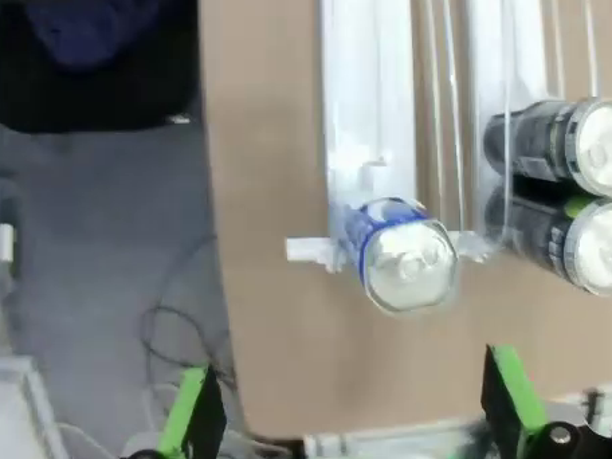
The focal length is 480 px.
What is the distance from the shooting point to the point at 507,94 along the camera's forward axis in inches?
14.04

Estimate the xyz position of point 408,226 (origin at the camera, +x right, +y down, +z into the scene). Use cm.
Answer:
(5.0, -0.2, 23.4)

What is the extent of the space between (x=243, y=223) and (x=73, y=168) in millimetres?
1103

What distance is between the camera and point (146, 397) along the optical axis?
1.383 metres

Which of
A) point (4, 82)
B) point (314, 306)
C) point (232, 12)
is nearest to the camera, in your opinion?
point (232, 12)

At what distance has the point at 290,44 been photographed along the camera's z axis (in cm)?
35.5

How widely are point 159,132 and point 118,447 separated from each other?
1012mm

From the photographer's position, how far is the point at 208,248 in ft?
4.313

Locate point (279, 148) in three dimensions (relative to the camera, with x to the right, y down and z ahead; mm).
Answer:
(-20, -62, 369)

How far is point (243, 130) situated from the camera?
1.201ft

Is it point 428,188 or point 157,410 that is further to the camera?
point 157,410

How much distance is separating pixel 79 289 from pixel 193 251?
0.381m

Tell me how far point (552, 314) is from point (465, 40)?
0.251 metres

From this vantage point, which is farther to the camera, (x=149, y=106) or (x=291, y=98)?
(x=149, y=106)

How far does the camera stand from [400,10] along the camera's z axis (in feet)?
1.138

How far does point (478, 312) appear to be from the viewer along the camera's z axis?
0.392m

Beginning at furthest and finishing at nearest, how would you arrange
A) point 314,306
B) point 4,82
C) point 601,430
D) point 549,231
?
point 4,82 > point 601,430 > point 314,306 > point 549,231

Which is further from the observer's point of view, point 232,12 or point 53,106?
point 53,106

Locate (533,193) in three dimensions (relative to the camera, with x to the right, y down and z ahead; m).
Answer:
(0.152, -0.024, 0.301)

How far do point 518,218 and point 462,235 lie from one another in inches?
2.87

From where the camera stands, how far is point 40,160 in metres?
1.270

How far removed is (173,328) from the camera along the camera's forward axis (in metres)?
1.348

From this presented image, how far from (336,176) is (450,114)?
0.340 feet
